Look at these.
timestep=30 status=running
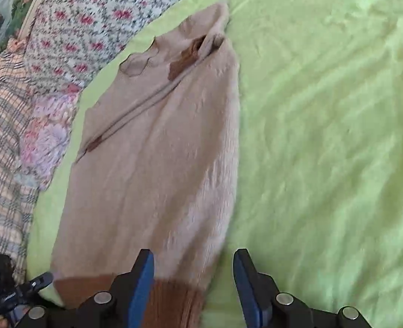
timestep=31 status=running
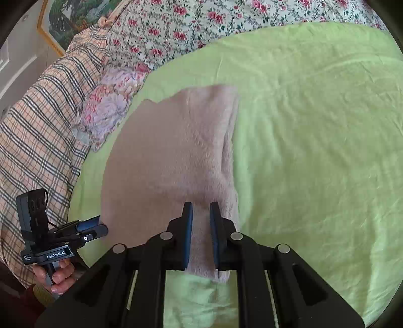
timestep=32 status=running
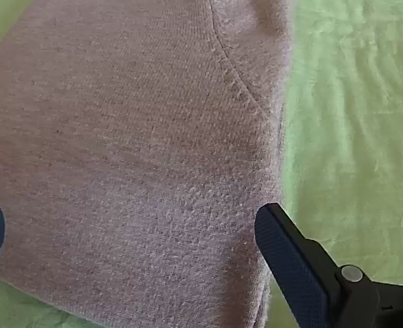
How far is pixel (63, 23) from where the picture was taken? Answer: Looking through the camera, pixel (63, 23) is about 190 mm away.
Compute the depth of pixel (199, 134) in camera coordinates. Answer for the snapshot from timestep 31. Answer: Relative to the camera, pixel (199, 134) sits at a depth of 167 mm.
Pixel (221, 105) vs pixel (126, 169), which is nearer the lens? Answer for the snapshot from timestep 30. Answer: Between pixel (221, 105) and pixel (126, 169), the one that comes first in depth is pixel (221, 105).
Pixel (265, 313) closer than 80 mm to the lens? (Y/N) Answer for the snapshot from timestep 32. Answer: N
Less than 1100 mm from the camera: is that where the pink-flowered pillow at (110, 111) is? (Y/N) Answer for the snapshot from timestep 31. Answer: Y
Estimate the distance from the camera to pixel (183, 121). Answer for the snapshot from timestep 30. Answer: The distance from the camera to pixel (183, 121) comes out to 244 mm.
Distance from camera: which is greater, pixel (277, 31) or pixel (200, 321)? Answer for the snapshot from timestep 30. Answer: Between pixel (200, 321) and pixel (277, 31), the one that lies farther from the camera is pixel (277, 31).
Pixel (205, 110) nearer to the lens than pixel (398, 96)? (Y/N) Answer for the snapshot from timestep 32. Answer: Y
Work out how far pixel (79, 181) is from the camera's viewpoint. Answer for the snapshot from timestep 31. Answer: In camera coordinates, pixel (79, 181) has a depth of 445 mm.
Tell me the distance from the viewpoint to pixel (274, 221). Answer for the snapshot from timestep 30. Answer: The camera is separated from pixel (274, 221) by 116 mm.
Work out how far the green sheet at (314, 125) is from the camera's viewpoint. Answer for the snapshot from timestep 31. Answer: The depth at the green sheet at (314, 125) is 146 mm.
